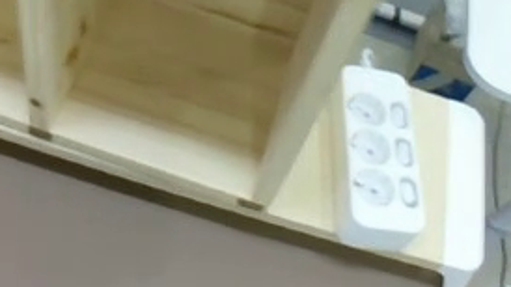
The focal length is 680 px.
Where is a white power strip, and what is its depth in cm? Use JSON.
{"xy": [383, 211], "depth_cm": 56.3}
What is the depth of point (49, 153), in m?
0.567
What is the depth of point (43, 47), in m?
0.461
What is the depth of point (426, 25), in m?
2.106
